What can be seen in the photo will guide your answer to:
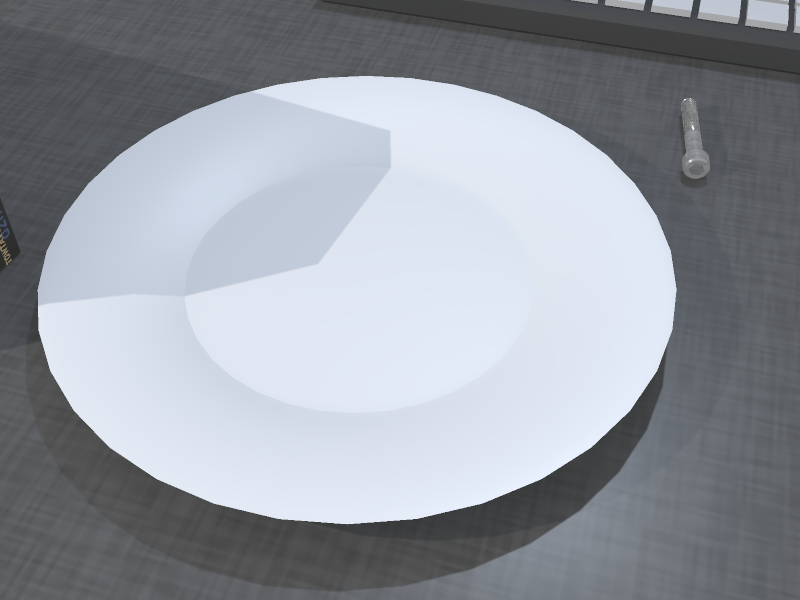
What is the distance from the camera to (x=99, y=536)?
255 millimetres

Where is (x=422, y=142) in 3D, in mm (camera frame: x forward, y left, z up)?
(357, -8, 57)

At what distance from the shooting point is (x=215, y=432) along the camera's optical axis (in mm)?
264

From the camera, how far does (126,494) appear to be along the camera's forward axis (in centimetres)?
26.4

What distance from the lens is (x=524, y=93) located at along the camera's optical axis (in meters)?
0.393

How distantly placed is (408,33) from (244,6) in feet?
0.250

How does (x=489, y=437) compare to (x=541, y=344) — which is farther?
(x=541, y=344)

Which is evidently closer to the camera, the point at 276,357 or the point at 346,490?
the point at 346,490

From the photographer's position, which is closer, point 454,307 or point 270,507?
point 270,507

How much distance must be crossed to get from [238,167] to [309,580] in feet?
0.516

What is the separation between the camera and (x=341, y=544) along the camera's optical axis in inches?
9.97

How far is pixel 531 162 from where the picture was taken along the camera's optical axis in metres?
0.345

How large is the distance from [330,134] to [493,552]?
6.73 inches

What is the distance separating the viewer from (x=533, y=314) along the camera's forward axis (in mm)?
303

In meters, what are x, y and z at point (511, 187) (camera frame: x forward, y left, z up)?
(0.340, -0.038, 0.039)

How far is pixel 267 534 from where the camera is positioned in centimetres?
25.5

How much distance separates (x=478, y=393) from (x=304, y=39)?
0.207 metres
